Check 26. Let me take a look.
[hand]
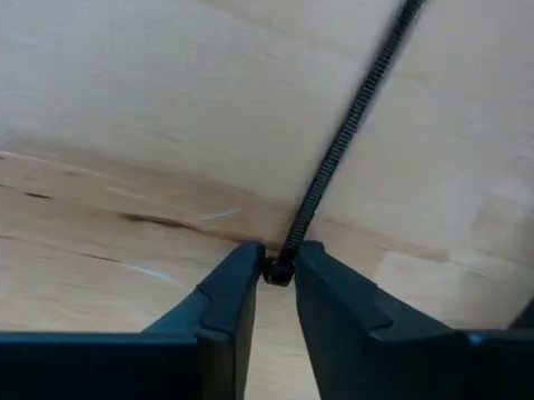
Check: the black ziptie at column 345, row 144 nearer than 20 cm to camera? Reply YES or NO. YES.
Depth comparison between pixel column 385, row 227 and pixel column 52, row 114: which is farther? Pixel column 385, row 227.
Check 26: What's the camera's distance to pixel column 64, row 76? Approximately 7.3 cm.
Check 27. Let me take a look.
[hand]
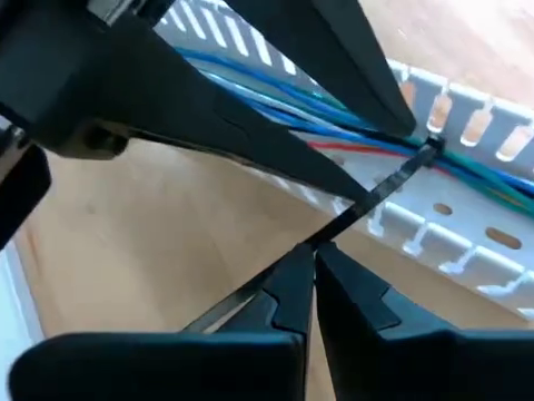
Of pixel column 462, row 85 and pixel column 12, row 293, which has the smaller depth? Pixel column 462, row 85.
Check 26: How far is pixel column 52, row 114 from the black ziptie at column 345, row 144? Approximately 6.8 cm.
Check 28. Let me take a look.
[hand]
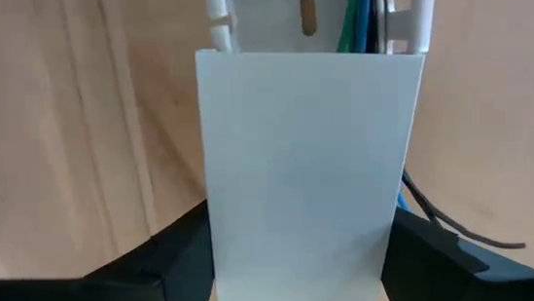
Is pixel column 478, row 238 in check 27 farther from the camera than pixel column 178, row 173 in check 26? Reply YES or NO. YES.
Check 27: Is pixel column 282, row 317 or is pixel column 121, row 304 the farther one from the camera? Pixel column 121, row 304.
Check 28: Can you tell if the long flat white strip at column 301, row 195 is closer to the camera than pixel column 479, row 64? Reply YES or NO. YES.
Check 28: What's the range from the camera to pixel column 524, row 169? Approximately 11.7 cm.
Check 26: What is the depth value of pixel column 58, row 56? Approximately 7.1 cm.
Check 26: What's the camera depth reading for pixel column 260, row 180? Approximately 9.2 cm.
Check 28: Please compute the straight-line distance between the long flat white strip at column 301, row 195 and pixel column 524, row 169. Approximately 9.7 cm.
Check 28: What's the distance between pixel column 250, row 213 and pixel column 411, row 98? Approximately 4.8 cm.
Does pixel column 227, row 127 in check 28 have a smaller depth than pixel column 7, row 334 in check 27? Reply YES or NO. YES.
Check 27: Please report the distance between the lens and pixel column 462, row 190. Approximately 14.2 cm.
